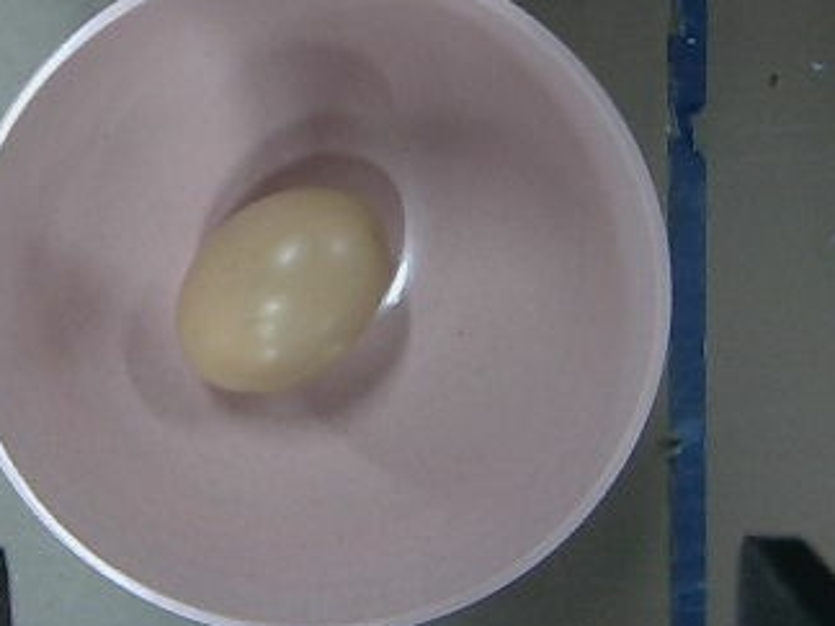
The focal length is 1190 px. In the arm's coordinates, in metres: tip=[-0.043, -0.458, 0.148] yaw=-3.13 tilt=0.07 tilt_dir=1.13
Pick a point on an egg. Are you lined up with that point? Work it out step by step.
Egg: at (284, 284)
Spot straight below the gripper: (341, 305)
Gap right in the image ≈ -0.013 m
Gap up in the image ≈ 0.006 m
Image right, in the arm's axes = (cos(yaw), sin(yaw)) = (cos(-3.13), sin(-3.13)) = (-1.000, -0.012)
Image up, in the arm's axes = (-sin(yaw), cos(yaw)) = (0.012, -1.000)
Move = gap right × image right + gap up × image up = -0.013 × (-1.000, -0.012) + 0.006 × (0.012, -1.000) = (0.013, -0.006) m
New position = tip + move = (-0.043, -0.458) + (0.013, -0.006) = (-0.030, -0.464) m
Distance to move = √(0.013² + (-0.006)²) = 0.014 m
Lined up (within 0.02 m)? 0.014 < 0.02, so yes
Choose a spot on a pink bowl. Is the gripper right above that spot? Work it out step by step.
Pink bowl: at (382, 493)
Spot straight below the gripper: (341, 305)
Gap right in the image ≈ 0.010 m
Gap up in the image ≈ -0.051 m
Image right, in the arm's axes = (cos(yaw), sin(yaw)) = (cos(-3.13), sin(-3.13)) = (-1.000, -0.012)
Image up, in the arm's axes = (-sin(yaw), cos(yaw)) = (0.012, -1.000)
Move = gap right × image right + gap up × image up = 0.010 × (-1.000, -0.012) + (-0.051) × (0.012, -1.000) = (-0.011, 0.051) m
New position = tip + move = (-0.043, -0.458) + (-0.011, 0.051) = (-0.054, -0.407) m
Distance to move = √((-0.011)² + 0.051²) = 0.052 m
Lined up (within 0.02 m)? 0.052 ≥ 0.02, so no
